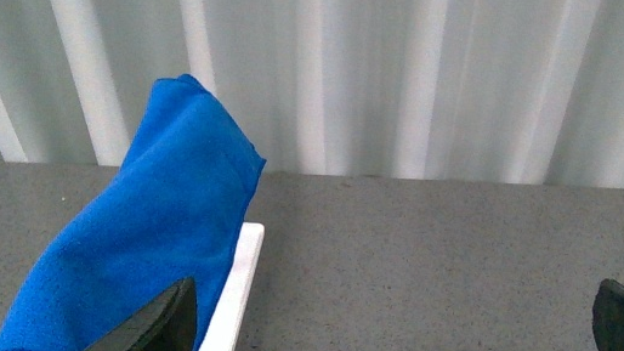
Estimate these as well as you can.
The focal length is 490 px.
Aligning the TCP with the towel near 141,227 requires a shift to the left.
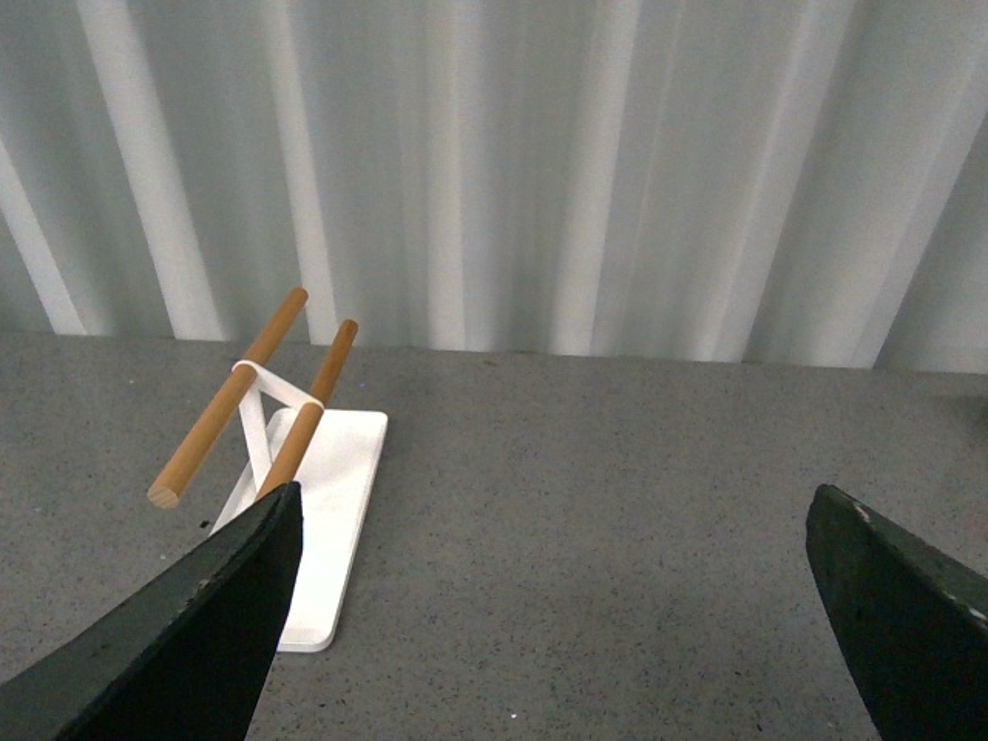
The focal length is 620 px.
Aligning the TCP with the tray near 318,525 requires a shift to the left.
